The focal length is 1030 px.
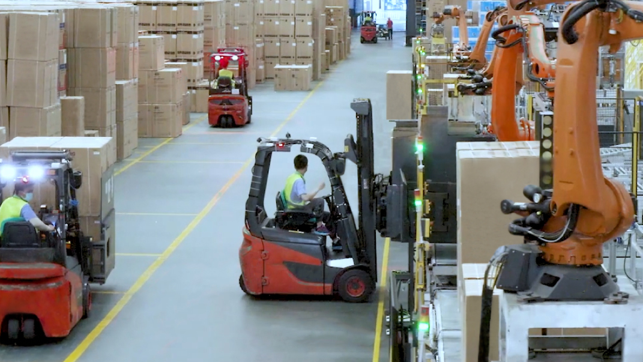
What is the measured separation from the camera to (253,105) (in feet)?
102

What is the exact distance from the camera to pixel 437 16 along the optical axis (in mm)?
21284

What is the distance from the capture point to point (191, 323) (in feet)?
36.8

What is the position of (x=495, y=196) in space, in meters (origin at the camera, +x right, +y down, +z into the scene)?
(1.05, 0.09, 6.27)

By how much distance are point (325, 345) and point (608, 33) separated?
20.9 feet

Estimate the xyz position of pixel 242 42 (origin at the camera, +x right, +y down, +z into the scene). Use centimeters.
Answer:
(-272, -478, 3559)

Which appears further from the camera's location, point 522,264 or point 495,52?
point 495,52

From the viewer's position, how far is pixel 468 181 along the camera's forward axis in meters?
6.24

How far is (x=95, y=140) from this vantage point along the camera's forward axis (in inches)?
494

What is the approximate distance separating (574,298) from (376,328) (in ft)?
21.0

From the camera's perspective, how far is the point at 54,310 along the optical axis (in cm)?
1026

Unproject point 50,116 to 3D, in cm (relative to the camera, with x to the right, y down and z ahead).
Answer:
(-416, -98, 1573)

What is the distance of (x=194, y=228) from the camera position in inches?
613

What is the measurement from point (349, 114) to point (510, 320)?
23755 millimetres

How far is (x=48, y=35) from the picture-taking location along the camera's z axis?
15.3 meters

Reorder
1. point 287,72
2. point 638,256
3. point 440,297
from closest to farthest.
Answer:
point 440,297 < point 638,256 < point 287,72

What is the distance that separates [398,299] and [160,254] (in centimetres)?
502

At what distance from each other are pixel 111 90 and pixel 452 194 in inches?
491

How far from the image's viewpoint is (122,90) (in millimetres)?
21155

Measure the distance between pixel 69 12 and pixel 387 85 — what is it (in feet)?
21.3

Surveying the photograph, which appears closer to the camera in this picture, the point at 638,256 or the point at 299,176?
the point at 638,256

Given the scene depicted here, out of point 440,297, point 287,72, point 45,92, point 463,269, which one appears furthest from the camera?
point 287,72

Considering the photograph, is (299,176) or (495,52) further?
(299,176)
